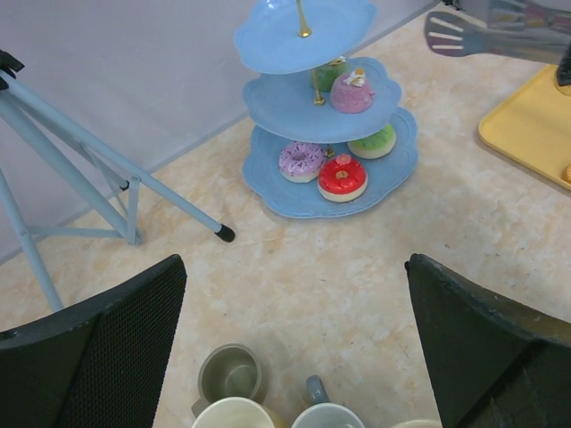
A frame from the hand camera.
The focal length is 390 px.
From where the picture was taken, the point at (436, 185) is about 0.515 meters away.
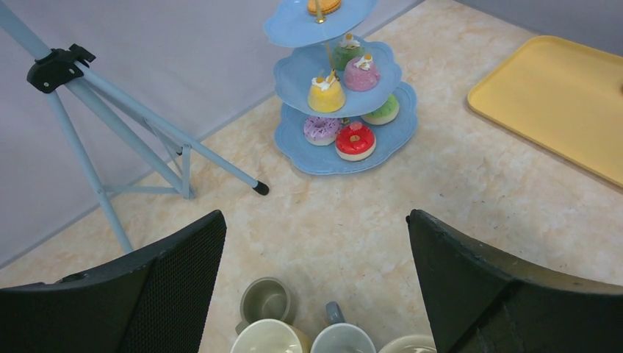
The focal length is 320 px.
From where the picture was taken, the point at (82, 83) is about 0.383 meters away.
